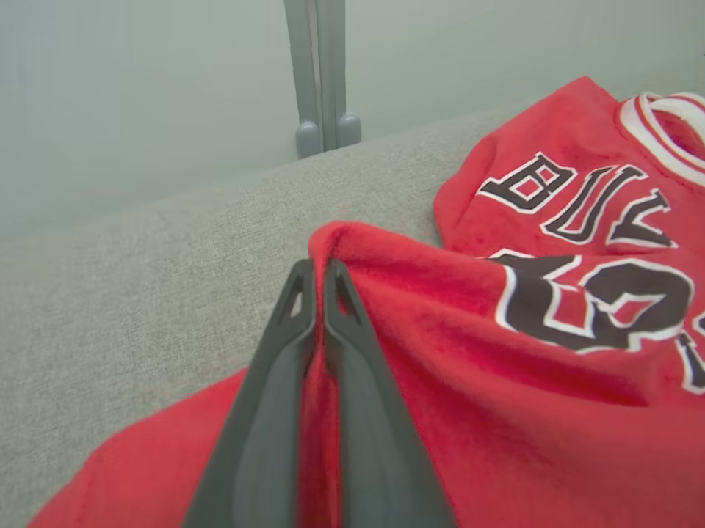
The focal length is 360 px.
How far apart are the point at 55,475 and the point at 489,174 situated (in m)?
0.24

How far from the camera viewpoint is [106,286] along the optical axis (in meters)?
0.19

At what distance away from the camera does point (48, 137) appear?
415 millimetres

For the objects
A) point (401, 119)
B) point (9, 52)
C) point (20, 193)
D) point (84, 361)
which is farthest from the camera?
point (401, 119)

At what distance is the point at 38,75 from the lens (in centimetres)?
36.7

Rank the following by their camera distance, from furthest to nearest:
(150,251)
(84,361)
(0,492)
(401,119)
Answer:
(401,119), (150,251), (84,361), (0,492)

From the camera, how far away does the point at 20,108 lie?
37.9 centimetres

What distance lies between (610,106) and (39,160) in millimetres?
633

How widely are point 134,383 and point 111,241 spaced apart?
0.378 ft

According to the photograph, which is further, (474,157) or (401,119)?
(401,119)

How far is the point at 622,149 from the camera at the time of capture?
0.23 m

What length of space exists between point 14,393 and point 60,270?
0.08 metres

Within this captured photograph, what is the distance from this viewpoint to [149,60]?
0.41 m

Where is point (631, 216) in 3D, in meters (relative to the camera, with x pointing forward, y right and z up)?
(0.173, 0.124, 0.021)

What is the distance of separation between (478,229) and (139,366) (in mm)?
174

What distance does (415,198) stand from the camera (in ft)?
0.78

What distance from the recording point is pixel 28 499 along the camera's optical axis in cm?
12.3

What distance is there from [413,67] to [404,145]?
0.34 meters

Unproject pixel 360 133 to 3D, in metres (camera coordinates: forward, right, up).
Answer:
(0.607, 0.014, 0.223)

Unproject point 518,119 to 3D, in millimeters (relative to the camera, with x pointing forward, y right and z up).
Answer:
(231, 102, 90)

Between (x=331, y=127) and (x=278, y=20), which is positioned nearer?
(x=278, y=20)

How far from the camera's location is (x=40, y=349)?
0.541 ft
